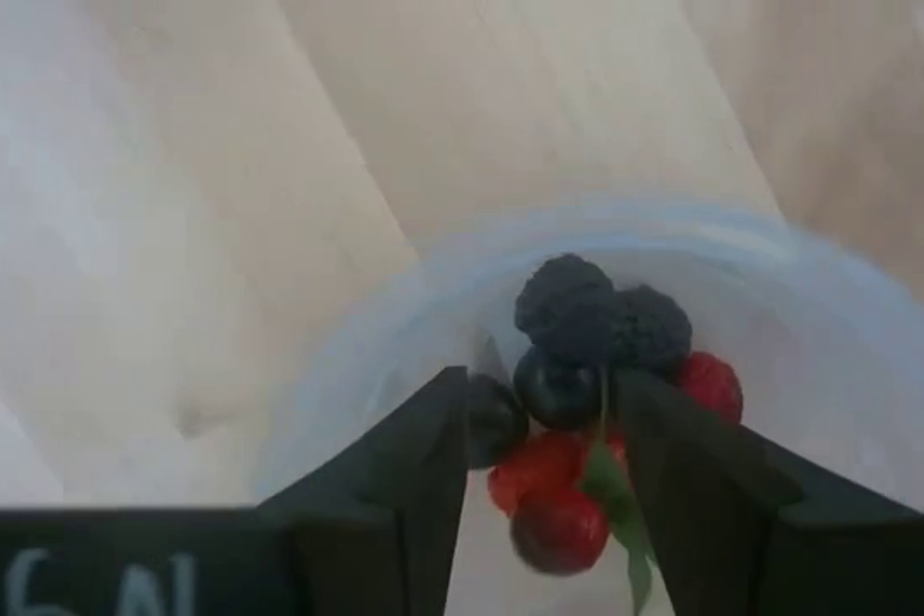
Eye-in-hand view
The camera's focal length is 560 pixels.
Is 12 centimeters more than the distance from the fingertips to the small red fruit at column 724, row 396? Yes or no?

yes

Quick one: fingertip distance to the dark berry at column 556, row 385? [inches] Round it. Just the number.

1

